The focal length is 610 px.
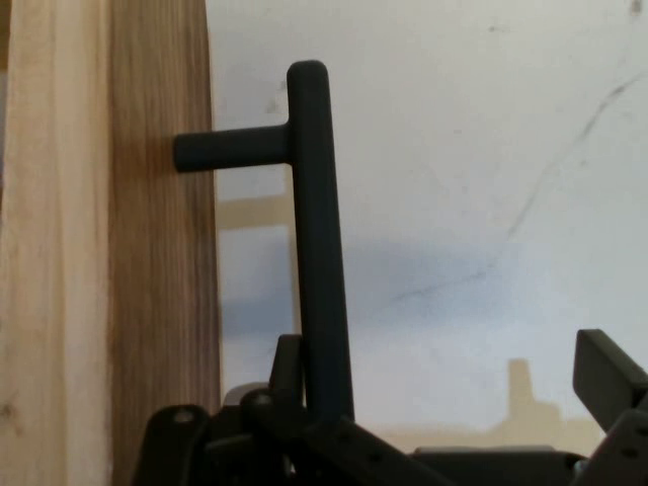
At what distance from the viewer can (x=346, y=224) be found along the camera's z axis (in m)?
0.272

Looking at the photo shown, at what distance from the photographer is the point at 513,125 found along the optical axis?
27.3 centimetres

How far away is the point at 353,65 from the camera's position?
289 millimetres

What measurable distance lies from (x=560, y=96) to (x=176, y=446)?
23.3cm

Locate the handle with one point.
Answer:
(310, 223)

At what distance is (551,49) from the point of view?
0.279 meters

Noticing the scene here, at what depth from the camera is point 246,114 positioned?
0.951ft

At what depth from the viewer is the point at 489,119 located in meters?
0.275

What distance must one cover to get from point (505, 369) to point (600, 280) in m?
0.054

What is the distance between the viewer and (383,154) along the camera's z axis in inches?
10.91

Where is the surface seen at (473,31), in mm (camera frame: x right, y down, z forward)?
(69, -98, 286)

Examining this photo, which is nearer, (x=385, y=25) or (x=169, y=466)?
(x=169, y=466)

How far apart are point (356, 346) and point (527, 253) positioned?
0.269 ft

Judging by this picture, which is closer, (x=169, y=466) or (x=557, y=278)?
(x=169, y=466)

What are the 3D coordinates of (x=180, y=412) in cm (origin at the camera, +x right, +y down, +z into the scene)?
(-2.8, 3.4, 12.1)

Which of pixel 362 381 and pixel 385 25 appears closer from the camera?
pixel 362 381

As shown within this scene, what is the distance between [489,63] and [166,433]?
0.229 metres

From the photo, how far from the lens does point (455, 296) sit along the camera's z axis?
0.850 feet
